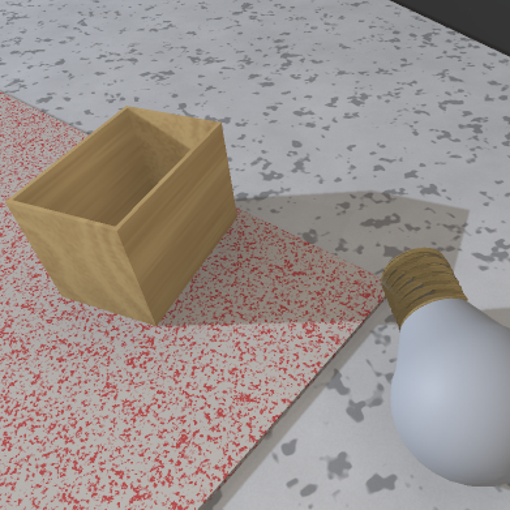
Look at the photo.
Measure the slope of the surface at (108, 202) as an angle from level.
90 deg
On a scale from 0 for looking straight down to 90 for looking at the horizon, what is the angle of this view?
48 deg
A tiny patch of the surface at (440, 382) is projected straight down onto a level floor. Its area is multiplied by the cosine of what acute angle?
38 deg
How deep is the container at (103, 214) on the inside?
5 cm
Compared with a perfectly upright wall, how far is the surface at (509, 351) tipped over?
78 deg
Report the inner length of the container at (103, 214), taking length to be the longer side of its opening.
7 cm
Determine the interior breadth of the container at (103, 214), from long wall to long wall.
4 cm
